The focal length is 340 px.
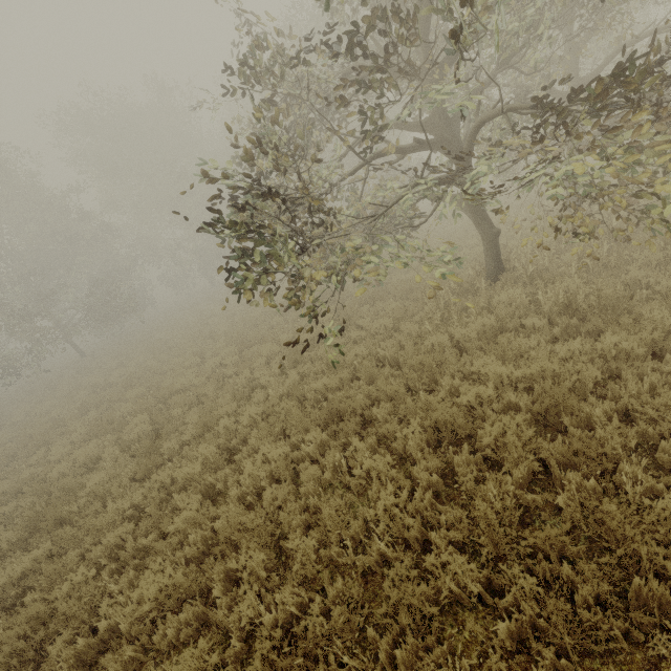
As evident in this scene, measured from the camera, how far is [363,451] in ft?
17.9

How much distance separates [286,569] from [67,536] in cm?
482

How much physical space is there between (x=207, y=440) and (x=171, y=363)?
9.63 meters

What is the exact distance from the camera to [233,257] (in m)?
5.41

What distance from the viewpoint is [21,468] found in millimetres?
11305

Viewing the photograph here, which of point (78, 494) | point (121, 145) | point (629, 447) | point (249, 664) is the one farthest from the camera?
point (121, 145)

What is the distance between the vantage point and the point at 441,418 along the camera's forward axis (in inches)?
207

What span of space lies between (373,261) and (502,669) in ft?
16.3

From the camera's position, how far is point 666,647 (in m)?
2.68

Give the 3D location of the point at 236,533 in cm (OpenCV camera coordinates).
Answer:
(-140, 280, 475)

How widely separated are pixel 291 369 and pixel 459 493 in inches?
223

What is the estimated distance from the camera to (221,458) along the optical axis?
714 centimetres

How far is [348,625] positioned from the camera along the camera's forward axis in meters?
3.45

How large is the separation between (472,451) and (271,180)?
7083 mm

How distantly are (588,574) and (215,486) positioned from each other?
5.88 m

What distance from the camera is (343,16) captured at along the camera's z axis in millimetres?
9484

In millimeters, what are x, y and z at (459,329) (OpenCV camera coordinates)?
(2654, -123, 7168)

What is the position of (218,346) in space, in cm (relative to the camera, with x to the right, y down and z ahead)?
(-503, 47, 1442)

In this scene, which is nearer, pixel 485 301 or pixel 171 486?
pixel 171 486

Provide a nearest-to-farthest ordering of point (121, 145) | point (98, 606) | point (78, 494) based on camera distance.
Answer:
point (98, 606), point (78, 494), point (121, 145)

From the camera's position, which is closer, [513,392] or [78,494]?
[513,392]

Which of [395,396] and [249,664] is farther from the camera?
[395,396]
